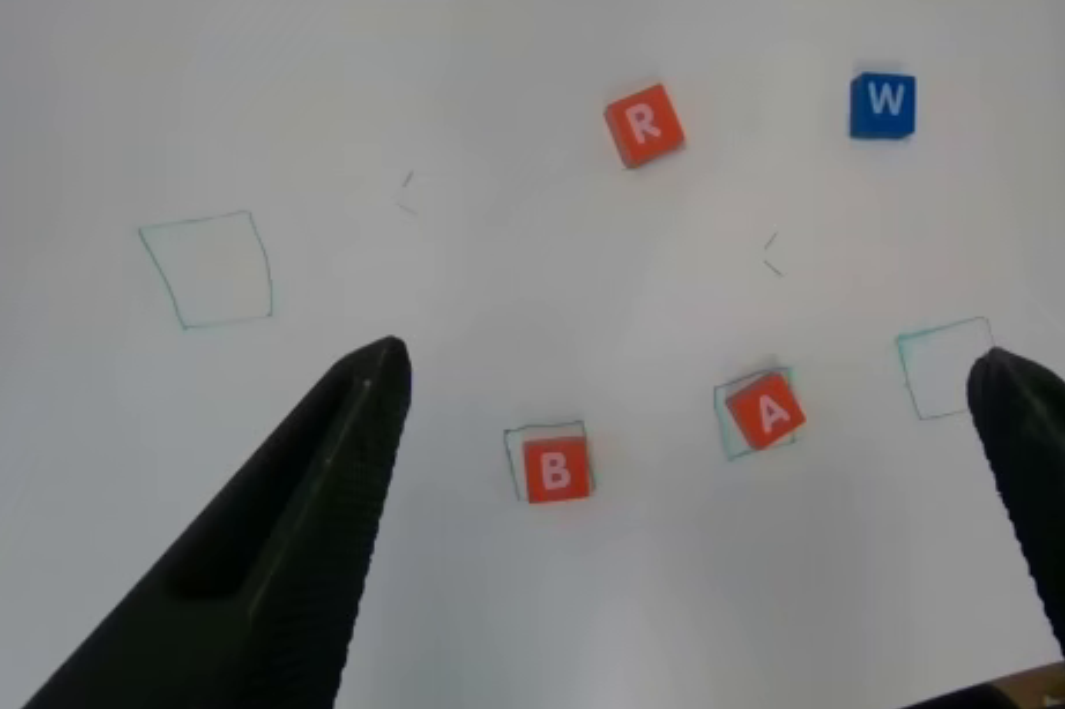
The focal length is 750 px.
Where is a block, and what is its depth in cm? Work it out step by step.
Position in the image: (643, 121)
Endpoints: (631, 97), (658, 156)
Size in the image = √((658 − 631)² + (156 − 97)²) = 65 px
True size ≈ 3.1 cm
Distance from the camera = focal length × true size / size in the image = 750 × 3.1 / 65 = 35.8 cm
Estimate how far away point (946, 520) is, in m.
0.421
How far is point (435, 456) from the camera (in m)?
0.369
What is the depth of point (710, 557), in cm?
39.7
